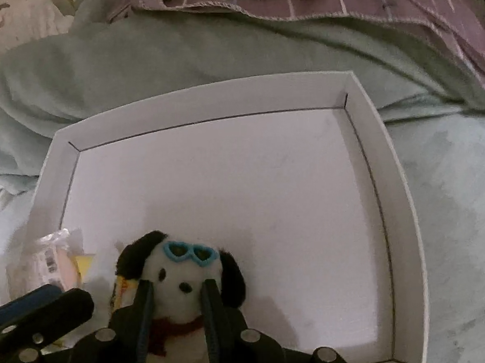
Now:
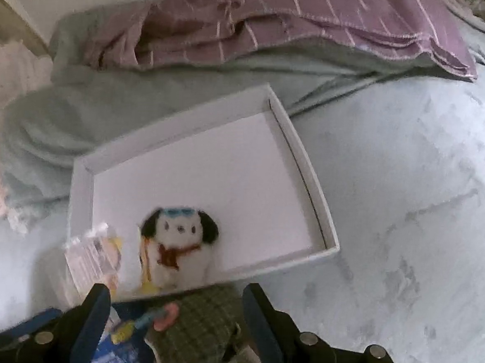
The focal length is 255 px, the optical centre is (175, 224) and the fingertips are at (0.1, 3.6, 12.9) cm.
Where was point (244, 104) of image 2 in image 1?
[311, 91]
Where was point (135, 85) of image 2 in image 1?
[157, 36]
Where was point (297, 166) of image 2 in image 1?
[377, 204]
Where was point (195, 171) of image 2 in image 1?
[224, 177]
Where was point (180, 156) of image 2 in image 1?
[205, 148]
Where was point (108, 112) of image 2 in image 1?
[111, 68]
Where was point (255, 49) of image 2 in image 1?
[342, 15]
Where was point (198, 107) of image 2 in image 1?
[243, 80]
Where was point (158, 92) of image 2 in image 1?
[187, 49]
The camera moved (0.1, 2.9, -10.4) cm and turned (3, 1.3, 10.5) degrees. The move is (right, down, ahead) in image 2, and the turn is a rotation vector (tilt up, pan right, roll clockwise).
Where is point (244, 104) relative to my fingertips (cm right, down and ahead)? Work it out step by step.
In image 1: (311, 91)
Lens distortion: too large to triangulate
Estimated depth: about 26.7 cm
Right of the camera: about 8.1 cm
Down from the camera: about -14.0 cm
Offset = (right, down, depth) - fingertips = (8.1, -14.0, 26.7) - (0.1, 3.6, 12.9) = (8.0, -17.6, 13.8) cm
Between the fingers? no
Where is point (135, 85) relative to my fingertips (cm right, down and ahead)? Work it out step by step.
In image 1: (157, 36)
Lens distortion: too large to triangulate
Estimated depth: about 27.0 cm
Right of the camera: about -4.7 cm
Down from the camera: about -16.6 cm
Offset = (right, down, depth) - fingertips = (-4.7, -16.6, 27.0) - (0.1, 3.6, 12.9) = (-4.8, -20.2, 14.1) cm
Between the fingers? no
